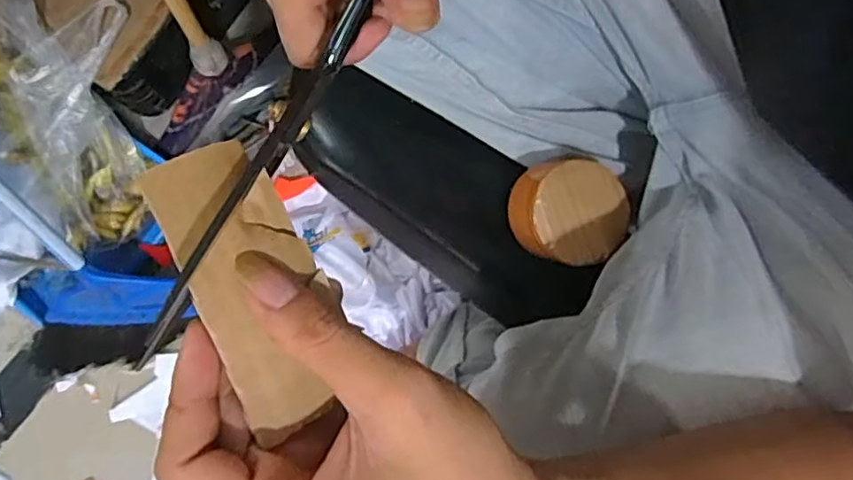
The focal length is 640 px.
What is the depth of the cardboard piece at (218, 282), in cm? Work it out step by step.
Edges: (194, 149), (316, 417)
Physical size ≈ 10.4 cm
Size in pixels = sqrt((316 - 194)^2 + (417 - 149)^2) = 294 px
Depth = focal length * physical size / size in pixels = 640 * 10.4 / 294 = 22.6 cm
